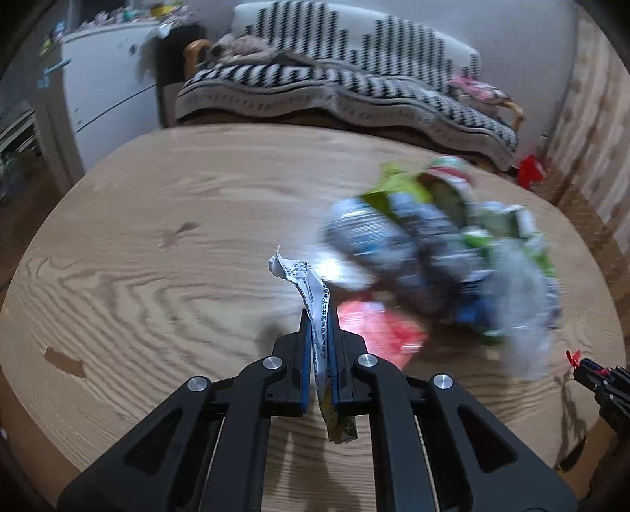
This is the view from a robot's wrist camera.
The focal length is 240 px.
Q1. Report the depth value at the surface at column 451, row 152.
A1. 89.9 centimeters

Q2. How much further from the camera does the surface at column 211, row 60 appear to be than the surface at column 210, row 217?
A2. 52.9 centimeters

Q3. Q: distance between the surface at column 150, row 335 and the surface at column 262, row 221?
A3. 14.1 centimeters

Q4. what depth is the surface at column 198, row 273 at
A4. 17.6 centimeters

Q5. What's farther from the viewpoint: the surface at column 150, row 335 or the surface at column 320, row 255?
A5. the surface at column 320, row 255

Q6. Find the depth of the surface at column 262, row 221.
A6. 22.1 centimeters

